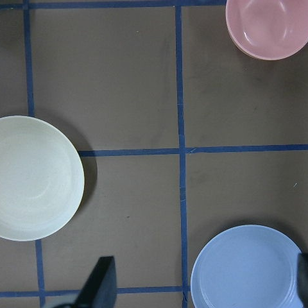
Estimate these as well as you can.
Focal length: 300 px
What's the left/right, up/down, in/out move that gets the jaws onto the blue plate at column 247, row 267 (cm)? Roughly is fine. Number only. Use signs: + is right and up and forward.
(+10, -17, +34)
